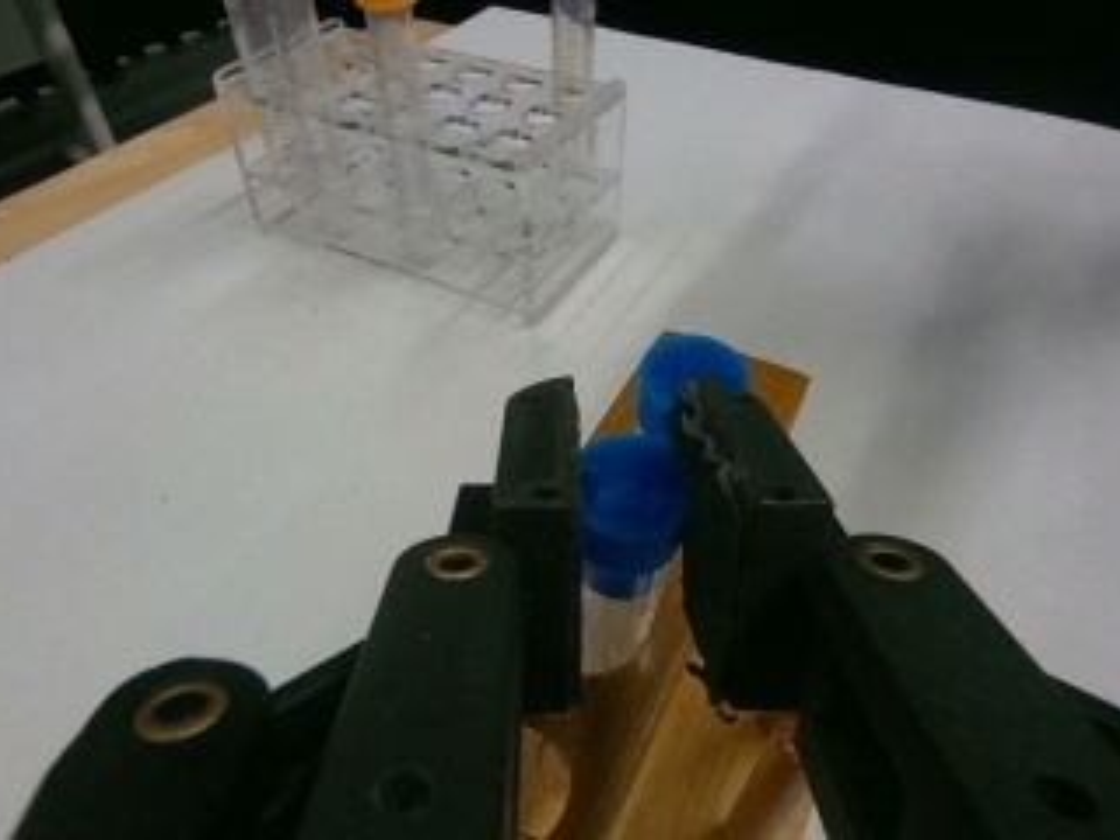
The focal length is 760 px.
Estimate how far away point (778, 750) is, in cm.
11.8
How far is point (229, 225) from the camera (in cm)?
36.8
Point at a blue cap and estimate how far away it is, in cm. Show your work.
Position in the image: (631, 467)
Opposite edges: (633, 435), (633, 596)
Apparent size = 596 − 435 = 161 px
Physical size ≈ 2.0 cm
Depth = focal length × physical size / apparent size = 760 × 2.0 / 161 = 9.4 cm
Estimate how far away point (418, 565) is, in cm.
7.2
